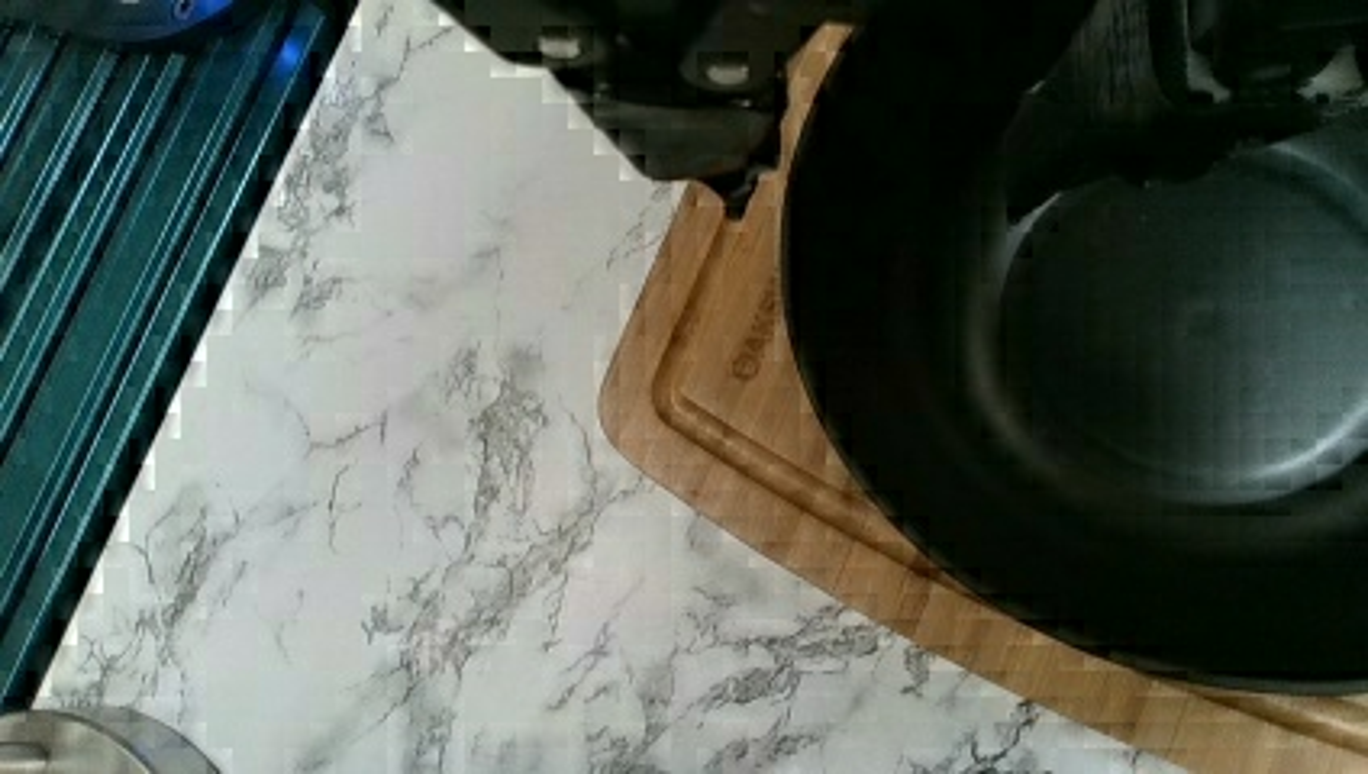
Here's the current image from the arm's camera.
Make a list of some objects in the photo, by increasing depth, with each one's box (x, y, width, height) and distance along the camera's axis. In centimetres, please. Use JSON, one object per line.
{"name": "black frying pan", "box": [784, 0, 584, 693], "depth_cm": 23.8}
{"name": "wooden cutting board", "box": [600, 26, 768, 748], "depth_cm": 27.7}
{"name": "dark green drying rack", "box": [0, 0, 352, 713], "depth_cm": 41.8}

